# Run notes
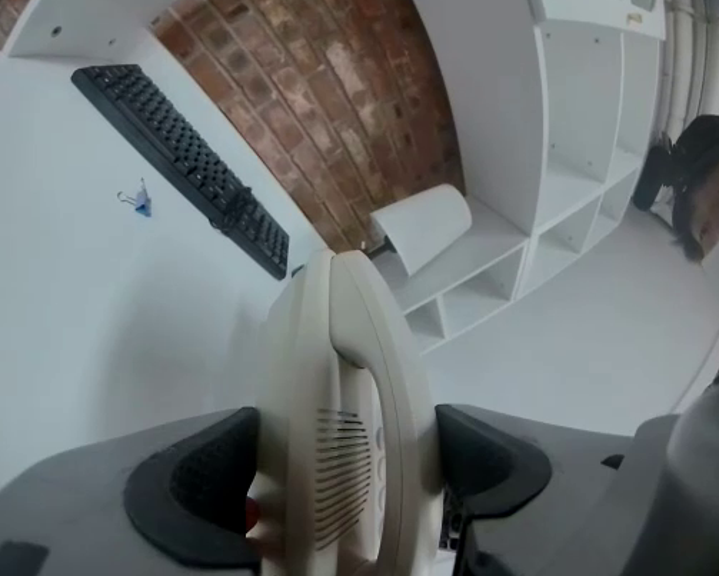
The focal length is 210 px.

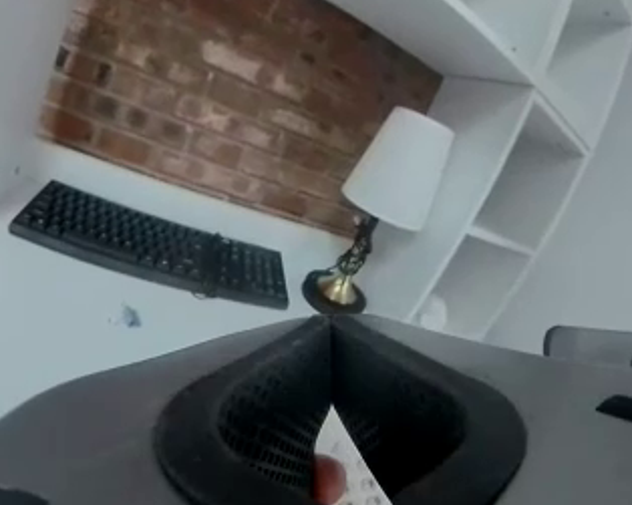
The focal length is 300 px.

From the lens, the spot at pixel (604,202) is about 66.3 centimetres away.
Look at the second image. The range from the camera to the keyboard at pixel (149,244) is 43.9 centimetres.
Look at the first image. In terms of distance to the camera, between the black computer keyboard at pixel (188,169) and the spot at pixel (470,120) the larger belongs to the spot at pixel (470,120).
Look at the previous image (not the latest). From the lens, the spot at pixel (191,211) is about 22.3 centimetres away.
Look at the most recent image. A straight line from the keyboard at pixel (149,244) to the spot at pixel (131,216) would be 6.9 centimetres long.
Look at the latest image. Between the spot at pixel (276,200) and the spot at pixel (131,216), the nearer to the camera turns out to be the spot at pixel (131,216).
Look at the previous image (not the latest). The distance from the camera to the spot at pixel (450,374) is 85.6 centimetres.
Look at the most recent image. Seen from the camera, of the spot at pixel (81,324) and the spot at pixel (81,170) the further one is the spot at pixel (81,170).
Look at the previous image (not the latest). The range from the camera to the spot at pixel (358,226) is 62.5 centimetres.
